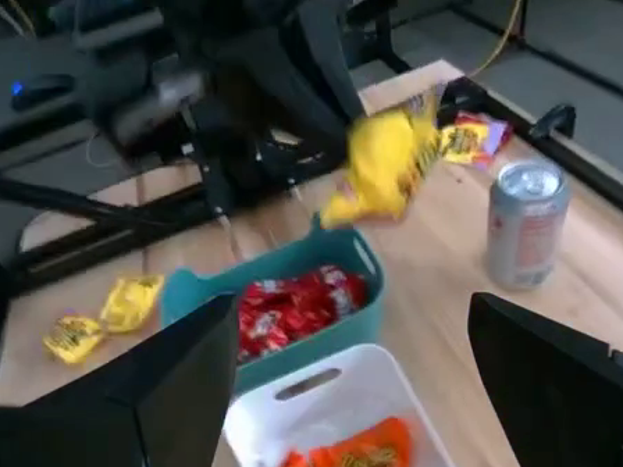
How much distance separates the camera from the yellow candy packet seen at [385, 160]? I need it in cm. 18.4 cm
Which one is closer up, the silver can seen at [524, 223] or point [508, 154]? the silver can seen at [524, 223]
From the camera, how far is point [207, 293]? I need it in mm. 488 mm
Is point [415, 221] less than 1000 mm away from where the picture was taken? yes
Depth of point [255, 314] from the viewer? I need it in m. 0.430 m
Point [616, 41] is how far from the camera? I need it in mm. 2216 mm
